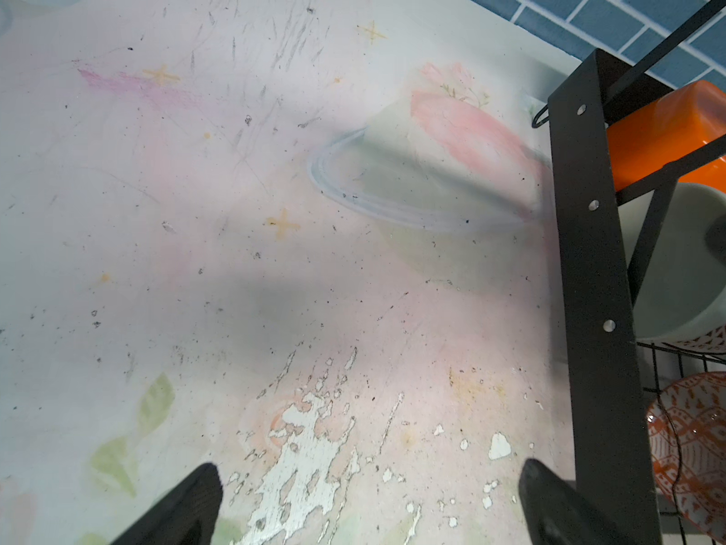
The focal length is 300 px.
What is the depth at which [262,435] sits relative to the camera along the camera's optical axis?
0.187 metres

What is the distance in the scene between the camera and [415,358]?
9.06 inches

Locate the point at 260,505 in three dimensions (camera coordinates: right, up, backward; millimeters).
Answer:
(-61, -130, -175)

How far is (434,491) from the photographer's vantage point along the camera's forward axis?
20.5cm

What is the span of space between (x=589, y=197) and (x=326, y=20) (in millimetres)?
283

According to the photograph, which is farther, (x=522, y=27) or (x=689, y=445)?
(x=522, y=27)

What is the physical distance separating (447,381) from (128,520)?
0.210 m

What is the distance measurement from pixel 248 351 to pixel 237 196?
105mm

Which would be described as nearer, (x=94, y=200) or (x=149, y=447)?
(x=149, y=447)

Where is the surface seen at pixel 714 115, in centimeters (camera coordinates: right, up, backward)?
(28.7, 12.0, -25.2)

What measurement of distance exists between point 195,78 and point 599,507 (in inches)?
16.42

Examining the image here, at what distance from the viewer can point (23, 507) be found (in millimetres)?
149

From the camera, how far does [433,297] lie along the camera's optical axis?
250 millimetres

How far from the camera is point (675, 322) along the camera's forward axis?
0.207m

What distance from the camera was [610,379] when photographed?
21.4 cm

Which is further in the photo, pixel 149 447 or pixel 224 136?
pixel 224 136

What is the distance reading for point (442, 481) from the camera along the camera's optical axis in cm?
20.9

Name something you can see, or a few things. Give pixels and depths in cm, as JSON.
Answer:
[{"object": "dish rack", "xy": [592, 282], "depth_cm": 24.3}]
